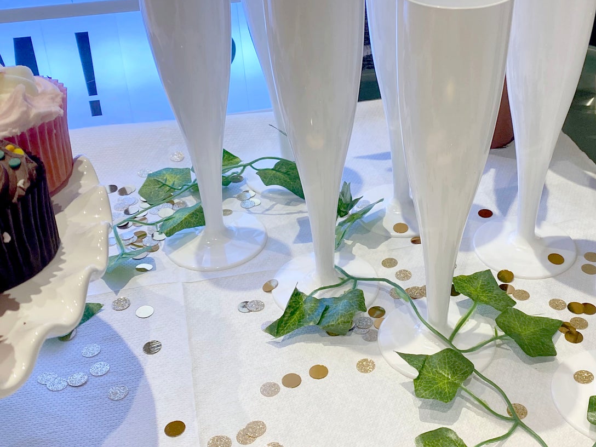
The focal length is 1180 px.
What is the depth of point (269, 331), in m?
0.63
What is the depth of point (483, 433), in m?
0.59
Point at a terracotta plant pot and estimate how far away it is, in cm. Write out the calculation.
Position in the image: (503, 121)
Opposite edges: (501, 147), (505, 81)
Apparent size = √((505 − 501)² + (147 − 81)²) = 66 px
Physical size ≈ 4.5 cm
Distance from the camera = focal length × physical size / apparent size = 1180 × 4.5 / 66 = 80.5 cm
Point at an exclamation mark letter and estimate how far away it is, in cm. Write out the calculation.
Position in the image: (88, 70)
Opposite edges: (81, 32), (97, 114)
Apparent size = √((97 − 81)² + (114 − 32)²) = 84 px
Physical size ≈ 6.8 cm
Distance from the camera = focal length × physical size / apparent size = 1180 × 6.8 / 84 = 95.5 cm
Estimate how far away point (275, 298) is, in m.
0.66
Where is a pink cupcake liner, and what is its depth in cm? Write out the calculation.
Position in the image: (51, 145)
Opposite edges: (50, 80), (55, 192)
Apparent size = √((55 − 50)² + (192 − 80)²) = 112 px
Physical size ≈ 5.7 cm
Distance from the camera = focal length × physical size / apparent size = 1180 × 5.7 / 112 = 60.1 cm
